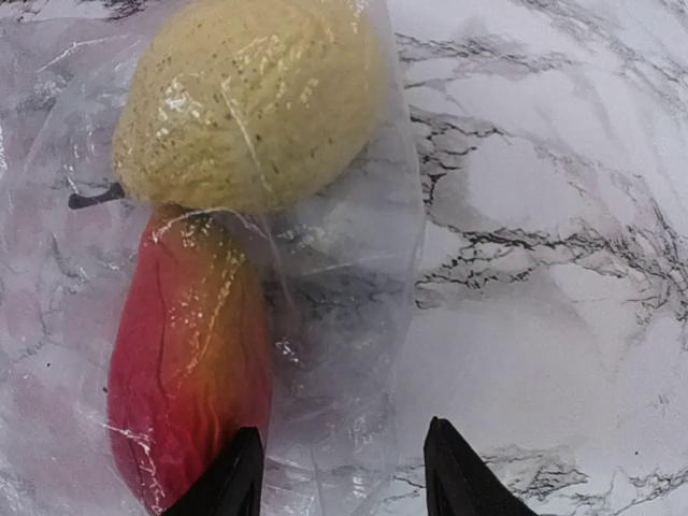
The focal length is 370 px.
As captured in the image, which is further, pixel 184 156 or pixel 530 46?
pixel 530 46

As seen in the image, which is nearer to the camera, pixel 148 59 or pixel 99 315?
pixel 148 59

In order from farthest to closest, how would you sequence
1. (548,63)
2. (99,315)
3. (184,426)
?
(548,63) > (99,315) > (184,426)

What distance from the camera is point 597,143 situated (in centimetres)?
15.4

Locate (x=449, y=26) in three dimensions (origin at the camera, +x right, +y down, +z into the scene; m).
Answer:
(0.057, -0.114, 0.154)

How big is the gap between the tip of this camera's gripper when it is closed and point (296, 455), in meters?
0.051

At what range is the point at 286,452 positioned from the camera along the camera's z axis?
13.2cm

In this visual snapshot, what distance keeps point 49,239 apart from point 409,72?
0.587 ft

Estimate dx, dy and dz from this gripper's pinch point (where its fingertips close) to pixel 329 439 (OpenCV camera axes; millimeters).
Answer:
(-5, 21, 40)

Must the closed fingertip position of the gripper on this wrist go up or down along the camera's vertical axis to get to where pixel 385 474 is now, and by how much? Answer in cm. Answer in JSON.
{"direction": "down", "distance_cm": 3.9}

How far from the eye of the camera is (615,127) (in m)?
0.156

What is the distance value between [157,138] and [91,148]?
0.257ft

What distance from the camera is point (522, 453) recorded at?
0.451 ft

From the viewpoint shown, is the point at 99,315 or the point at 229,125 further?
the point at 99,315

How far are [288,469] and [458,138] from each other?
0.508ft

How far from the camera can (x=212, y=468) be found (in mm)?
69

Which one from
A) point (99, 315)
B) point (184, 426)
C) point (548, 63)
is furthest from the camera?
point (548, 63)

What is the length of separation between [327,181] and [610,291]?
0.147 metres

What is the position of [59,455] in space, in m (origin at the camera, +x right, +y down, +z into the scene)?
(-0.131, 0.095, 0.123)

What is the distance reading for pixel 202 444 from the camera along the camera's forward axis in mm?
77

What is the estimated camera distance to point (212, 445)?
7.8 centimetres

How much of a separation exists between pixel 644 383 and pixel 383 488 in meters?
0.151

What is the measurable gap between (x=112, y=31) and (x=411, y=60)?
0.153 m

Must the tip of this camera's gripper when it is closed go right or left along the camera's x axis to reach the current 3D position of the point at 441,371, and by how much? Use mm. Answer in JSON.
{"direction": "right", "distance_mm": 40}

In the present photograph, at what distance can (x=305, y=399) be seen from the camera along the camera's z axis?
0.135 m

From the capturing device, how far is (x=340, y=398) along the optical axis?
0.445 ft

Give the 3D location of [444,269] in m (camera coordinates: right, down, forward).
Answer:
(0.043, 0.006, 0.143)
